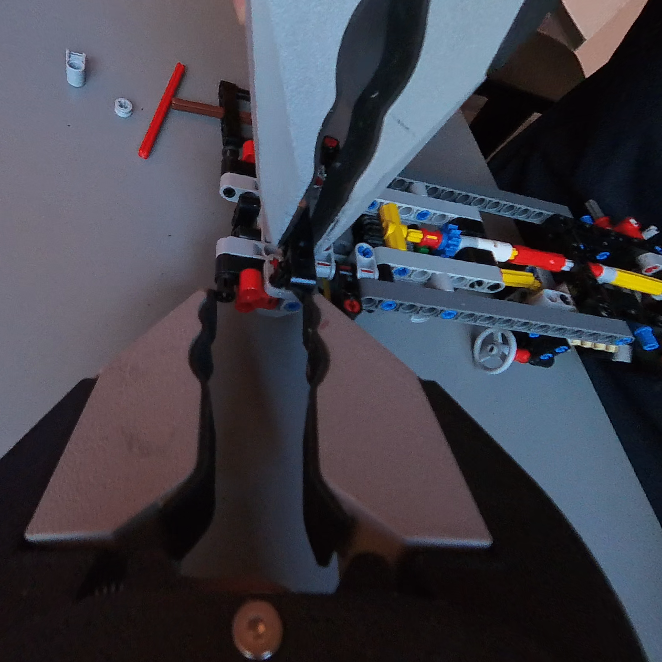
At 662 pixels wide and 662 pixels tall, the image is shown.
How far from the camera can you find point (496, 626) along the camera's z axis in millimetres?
58

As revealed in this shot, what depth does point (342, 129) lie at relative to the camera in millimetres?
236

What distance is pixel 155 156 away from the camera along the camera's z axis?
0.177 metres

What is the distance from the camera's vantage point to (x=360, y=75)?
0.449 feet

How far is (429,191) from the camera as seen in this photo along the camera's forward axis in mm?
196

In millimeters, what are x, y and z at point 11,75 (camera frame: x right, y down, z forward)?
(-133, -107, 157)

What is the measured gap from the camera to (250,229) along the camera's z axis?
0.496 feet

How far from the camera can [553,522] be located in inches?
2.83

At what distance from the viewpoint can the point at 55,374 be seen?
0.127 metres

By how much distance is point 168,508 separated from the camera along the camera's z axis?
6.4 cm

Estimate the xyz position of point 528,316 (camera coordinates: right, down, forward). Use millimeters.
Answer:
(71, -6, 172)

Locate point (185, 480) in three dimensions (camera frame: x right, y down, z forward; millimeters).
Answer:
(-25, 25, 68)
